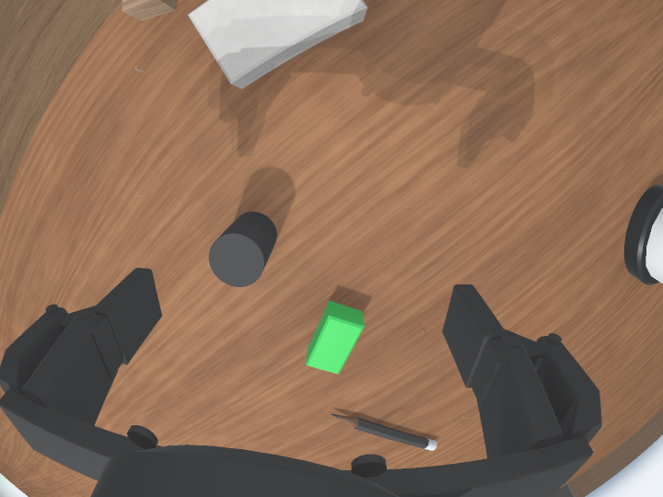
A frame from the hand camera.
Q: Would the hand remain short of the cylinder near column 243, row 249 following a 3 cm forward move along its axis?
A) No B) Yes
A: B
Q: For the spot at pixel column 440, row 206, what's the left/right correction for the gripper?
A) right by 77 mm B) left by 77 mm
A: A
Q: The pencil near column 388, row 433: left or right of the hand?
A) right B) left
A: A
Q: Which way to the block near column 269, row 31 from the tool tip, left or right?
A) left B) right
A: A
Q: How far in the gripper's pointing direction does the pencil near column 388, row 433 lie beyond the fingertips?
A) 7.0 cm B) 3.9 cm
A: A
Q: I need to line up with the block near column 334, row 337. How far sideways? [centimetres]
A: Right by 1.3 cm.
